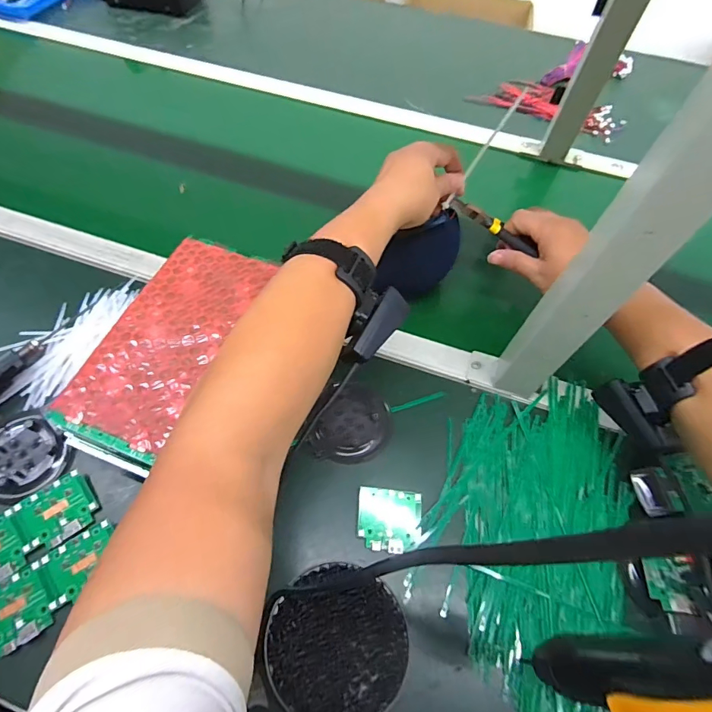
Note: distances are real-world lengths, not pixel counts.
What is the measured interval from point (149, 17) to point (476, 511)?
1102mm

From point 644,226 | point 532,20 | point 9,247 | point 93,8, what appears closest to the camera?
point 644,226

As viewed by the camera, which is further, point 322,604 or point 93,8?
point 93,8

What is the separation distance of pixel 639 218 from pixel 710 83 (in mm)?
71

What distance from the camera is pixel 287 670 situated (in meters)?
0.33

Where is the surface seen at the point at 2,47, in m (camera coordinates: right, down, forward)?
(-0.683, -0.596, 0.810)

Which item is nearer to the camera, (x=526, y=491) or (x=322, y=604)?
(x=322, y=604)

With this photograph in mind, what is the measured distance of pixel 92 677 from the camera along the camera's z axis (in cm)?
16.1

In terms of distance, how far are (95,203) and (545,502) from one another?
147.4cm

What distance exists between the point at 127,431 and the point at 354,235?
23.1 cm

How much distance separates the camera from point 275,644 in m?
0.34

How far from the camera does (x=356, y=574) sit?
1.213ft

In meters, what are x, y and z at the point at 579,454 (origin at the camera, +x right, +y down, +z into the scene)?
(0.230, 0.102, 0.450)

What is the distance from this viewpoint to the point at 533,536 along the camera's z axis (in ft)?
1.33

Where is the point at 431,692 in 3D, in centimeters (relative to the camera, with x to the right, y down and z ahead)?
(6.1, 27.1, 34.5)

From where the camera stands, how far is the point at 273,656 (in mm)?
338

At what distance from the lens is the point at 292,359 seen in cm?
26.8

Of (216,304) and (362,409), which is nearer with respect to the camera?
(216,304)

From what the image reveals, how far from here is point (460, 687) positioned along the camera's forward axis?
34.8 cm

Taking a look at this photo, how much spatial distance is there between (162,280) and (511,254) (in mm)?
354

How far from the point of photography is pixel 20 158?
3.777 ft

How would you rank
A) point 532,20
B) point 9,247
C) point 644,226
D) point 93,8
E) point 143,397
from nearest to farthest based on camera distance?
point 644,226
point 143,397
point 9,247
point 93,8
point 532,20

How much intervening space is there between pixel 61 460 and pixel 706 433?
559 millimetres
